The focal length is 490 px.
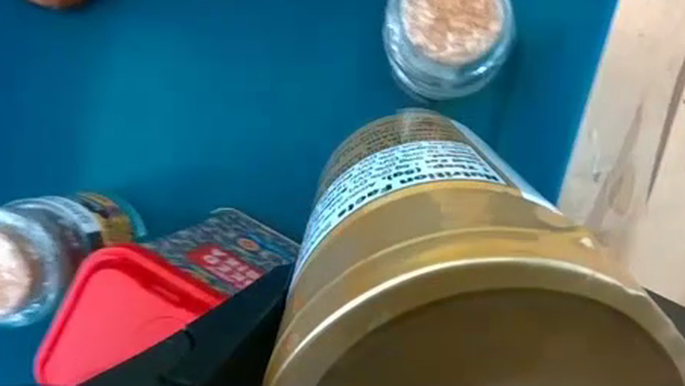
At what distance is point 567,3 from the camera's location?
0.478 ft

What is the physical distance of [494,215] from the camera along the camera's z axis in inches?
2.76

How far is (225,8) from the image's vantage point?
20.4 cm

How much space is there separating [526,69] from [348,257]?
14.6 cm

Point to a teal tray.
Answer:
(210, 119)

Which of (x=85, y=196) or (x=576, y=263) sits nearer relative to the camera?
(x=576, y=263)

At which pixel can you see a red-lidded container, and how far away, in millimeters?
[119,332], 129 millimeters

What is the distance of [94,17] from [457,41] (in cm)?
15.5

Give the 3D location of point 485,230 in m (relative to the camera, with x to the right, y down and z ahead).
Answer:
(0.019, 0.005, 0.065)

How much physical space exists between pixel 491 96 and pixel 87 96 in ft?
0.543

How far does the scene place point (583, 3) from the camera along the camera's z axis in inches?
5.44

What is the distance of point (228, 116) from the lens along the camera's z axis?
20.7 centimetres

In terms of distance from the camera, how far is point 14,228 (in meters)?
0.163

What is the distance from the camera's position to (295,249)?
0.650ft

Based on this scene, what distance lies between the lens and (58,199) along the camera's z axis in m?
0.186

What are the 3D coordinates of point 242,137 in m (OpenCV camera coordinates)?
(-0.040, -0.023, 0.207)

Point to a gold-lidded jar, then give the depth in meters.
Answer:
[468, 318], 0.062 meters

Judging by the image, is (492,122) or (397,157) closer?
(397,157)

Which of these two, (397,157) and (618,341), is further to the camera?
(397,157)

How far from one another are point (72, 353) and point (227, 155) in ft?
0.319
